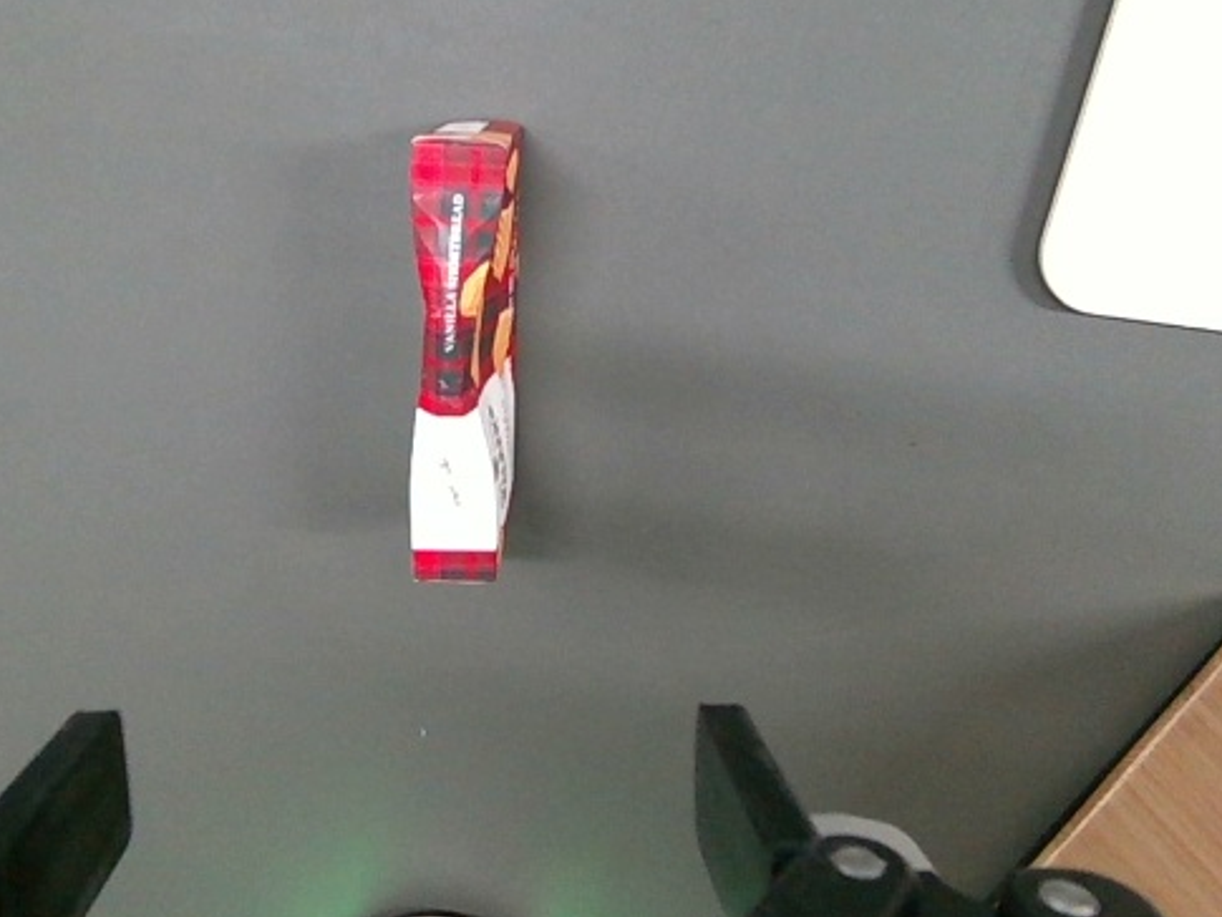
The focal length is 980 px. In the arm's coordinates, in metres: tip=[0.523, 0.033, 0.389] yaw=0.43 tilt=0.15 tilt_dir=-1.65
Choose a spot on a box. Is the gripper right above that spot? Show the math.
Box: pixel (464, 162)
Going straight down, the gripper lands at: (493, 320)
Offset right in the image ≈ -0.011 m
Offset up in the image ≈ 0.073 m
Image right, in the arm's axes = (cos(yaw), sin(yaw)) = (cos(0.43), sin(0.43)) = (0.909, 0.417)
Image up, in the arm's axes = (-sin(yaw), cos(yaw)) = (-0.417, 0.909)
Move = offset right × image right + offset up × image up = -0.011 × (0.909, 0.417) + 0.073 × (-0.417, 0.909) = (-0.040, 0.062) m
Target = tip + move = (0.523, 0.033) + (-0.040, 0.062) = (0.483, 0.095) m
Distance to move = √((-0.040)² + 0.062²) = 0.074 m
Lined up (within 0.02 m)? 0.074 ≥ 0.02, so no
